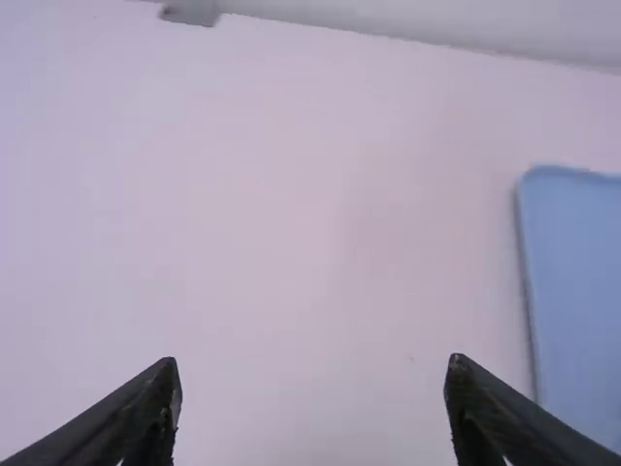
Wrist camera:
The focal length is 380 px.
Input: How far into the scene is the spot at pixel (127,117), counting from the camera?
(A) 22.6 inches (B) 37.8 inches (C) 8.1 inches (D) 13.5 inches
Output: D
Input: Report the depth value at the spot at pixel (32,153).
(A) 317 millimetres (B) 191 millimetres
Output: A
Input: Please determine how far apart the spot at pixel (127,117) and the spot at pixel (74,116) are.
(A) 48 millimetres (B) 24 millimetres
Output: A
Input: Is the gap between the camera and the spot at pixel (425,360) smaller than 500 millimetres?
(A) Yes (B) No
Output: A
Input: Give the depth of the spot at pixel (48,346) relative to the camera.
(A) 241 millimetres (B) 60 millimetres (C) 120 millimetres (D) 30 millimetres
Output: A
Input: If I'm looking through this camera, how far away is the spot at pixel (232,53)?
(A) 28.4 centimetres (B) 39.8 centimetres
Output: B
